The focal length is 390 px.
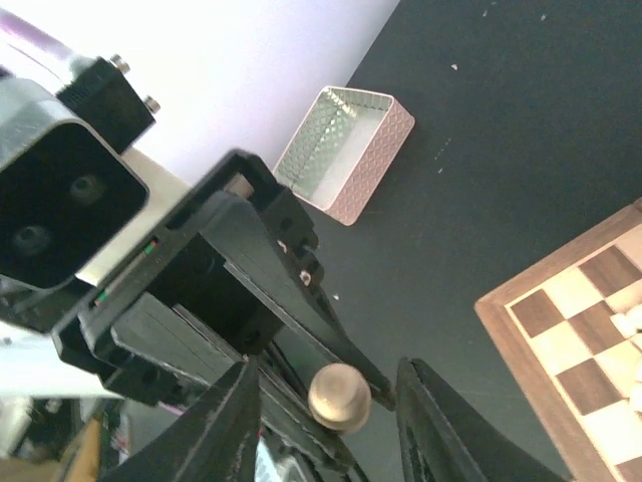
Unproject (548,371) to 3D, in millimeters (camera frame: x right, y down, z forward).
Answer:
(174, 97, 293)

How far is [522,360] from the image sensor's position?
12.13 inches

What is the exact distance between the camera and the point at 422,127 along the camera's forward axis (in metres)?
0.509

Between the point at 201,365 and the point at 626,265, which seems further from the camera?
the point at 626,265

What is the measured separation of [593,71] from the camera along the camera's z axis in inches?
14.82

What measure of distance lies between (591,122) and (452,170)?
13.7cm

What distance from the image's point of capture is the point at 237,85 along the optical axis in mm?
651

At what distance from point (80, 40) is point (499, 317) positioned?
2.012ft

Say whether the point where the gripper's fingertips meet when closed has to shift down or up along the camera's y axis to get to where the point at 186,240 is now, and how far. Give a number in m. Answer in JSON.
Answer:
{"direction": "up", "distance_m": 0.034}

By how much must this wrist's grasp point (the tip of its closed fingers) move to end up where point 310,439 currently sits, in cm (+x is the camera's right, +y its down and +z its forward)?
(-0.4, 1.8, 0.6)

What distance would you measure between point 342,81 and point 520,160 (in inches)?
17.29

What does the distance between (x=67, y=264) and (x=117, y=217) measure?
0.019m

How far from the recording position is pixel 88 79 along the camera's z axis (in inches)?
3.78

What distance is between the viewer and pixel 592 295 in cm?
29.0

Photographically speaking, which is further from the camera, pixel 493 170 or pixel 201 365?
pixel 493 170

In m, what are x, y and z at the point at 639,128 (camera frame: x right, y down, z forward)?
(0.275, -0.097, 0.331)

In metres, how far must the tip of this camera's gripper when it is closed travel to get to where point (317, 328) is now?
0.019

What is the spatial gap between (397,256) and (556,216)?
0.169 m

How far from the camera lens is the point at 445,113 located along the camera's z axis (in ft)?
1.605

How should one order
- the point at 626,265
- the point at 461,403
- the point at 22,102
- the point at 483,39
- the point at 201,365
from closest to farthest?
the point at 461,403
the point at 22,102
the point at 201,365
the point at 626,265
the point at 483,39

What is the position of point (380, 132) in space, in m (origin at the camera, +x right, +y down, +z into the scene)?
(0.081, -0.139, 0.496)

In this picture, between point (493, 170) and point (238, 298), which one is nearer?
point (238, 298)

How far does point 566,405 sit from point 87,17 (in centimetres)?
68.3

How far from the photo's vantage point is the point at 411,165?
499mm

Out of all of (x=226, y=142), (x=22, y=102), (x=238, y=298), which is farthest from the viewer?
(x=226, y=142)

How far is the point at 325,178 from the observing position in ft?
2.027

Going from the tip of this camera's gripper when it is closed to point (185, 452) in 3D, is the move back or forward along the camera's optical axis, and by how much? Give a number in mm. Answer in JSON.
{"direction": "back", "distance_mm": 41}
